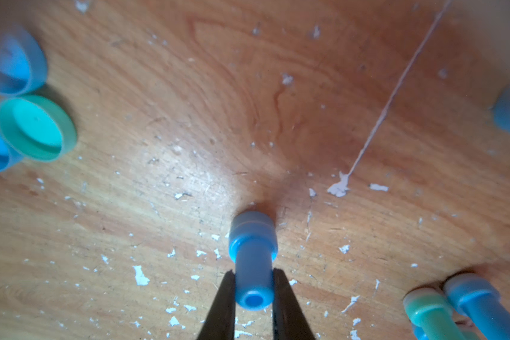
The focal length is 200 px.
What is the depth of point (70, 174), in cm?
10.3
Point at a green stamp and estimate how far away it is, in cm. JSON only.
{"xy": [435, 316], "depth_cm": 13.0}
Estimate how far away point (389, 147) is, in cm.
9.5
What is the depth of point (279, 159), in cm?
9.9
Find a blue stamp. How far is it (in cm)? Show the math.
Position in the image: (252, 240)
Edge pixels: (232, 260), (273, 261)
Size in pixels = √((273 − 232)² + (261 − 260)²) = 41 px
True size ≈ 2.0 cm
Distance = focal length × true size ÷ size in pixels = 200 × 2.0 ÷ 41 = 9.8 cm
